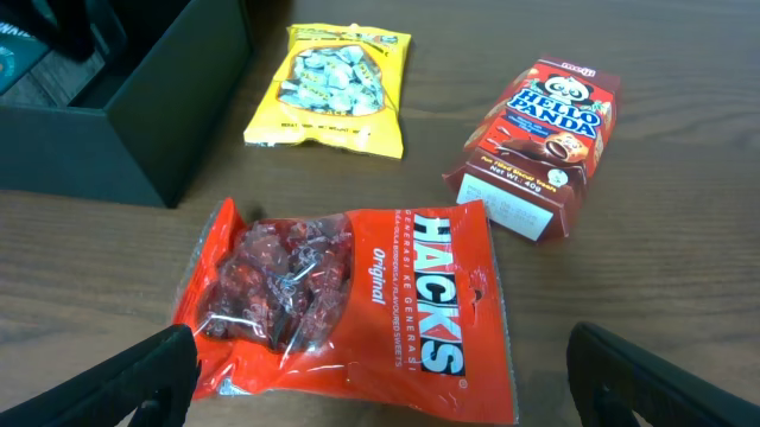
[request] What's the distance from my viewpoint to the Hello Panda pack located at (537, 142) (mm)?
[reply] 233
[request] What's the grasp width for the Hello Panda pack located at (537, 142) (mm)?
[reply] 75
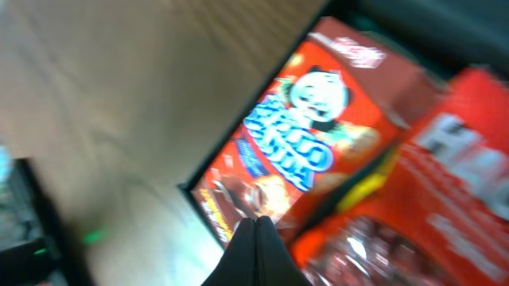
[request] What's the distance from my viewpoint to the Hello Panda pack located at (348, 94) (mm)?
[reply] 134
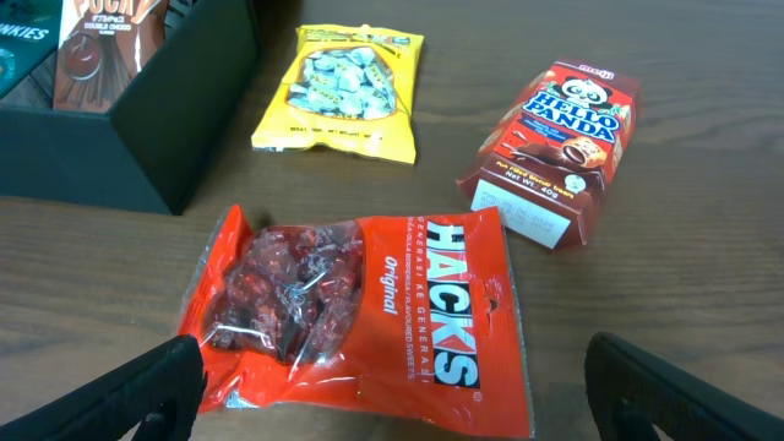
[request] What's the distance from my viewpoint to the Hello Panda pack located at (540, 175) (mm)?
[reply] 220
